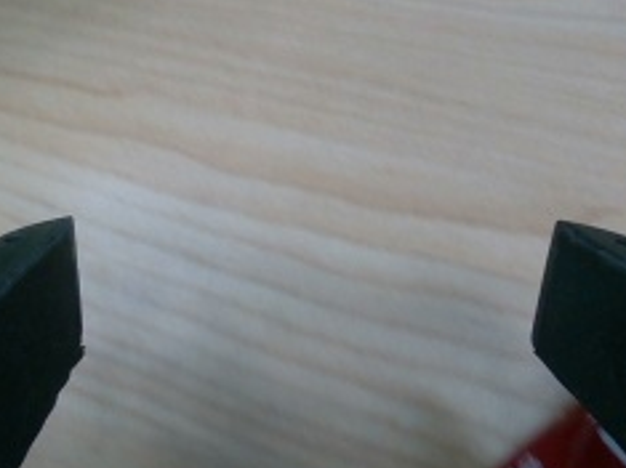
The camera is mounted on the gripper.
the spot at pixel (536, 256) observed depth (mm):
144
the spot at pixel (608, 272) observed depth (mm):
85
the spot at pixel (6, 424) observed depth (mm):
67
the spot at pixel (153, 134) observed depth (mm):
157
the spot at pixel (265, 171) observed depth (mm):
152
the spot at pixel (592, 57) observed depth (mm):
188
